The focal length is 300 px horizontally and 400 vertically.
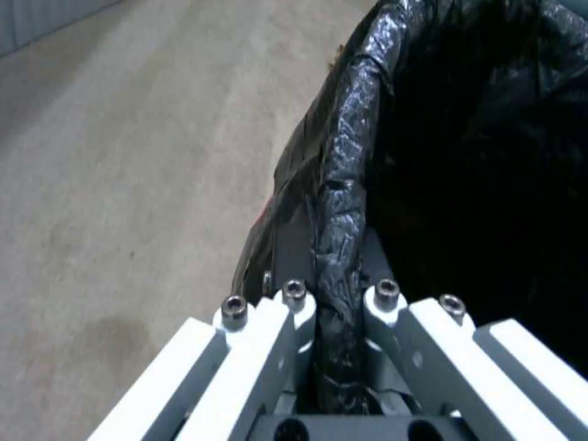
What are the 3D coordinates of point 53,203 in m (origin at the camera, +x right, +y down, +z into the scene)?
(-0.388, -0.018, 0.476)

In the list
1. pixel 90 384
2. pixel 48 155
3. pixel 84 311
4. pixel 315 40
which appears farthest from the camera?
pixel 315 40

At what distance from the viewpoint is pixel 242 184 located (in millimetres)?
634

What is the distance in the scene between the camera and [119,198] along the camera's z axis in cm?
52.2

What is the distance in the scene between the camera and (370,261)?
0.104 metres

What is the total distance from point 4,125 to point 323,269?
67.3 centimetres

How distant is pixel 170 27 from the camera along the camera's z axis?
0.839m

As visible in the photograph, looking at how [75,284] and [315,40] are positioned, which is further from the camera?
[315,40]

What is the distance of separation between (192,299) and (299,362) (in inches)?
16.75

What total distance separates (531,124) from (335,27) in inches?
47.42

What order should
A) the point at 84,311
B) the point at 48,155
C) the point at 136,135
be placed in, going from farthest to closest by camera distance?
the point at 136,135
the point at 48,155
the point at 84,311

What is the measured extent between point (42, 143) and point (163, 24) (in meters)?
0.442

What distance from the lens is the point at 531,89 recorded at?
0.530 feet

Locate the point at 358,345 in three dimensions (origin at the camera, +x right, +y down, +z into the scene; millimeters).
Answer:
(19, 29, 90)

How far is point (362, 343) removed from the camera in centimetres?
9.2

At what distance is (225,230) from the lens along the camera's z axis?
0.563 meters

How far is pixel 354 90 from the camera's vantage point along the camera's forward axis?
11.5 centimetres

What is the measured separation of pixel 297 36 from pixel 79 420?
1.019 meters

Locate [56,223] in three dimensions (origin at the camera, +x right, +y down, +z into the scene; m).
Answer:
(-0.371, 0.006, 0.462)

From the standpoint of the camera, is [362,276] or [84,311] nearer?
[362,276]

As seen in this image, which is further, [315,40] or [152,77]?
[315,40]

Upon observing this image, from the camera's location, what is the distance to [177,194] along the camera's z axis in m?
0.568

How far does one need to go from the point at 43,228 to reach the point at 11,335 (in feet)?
0.417
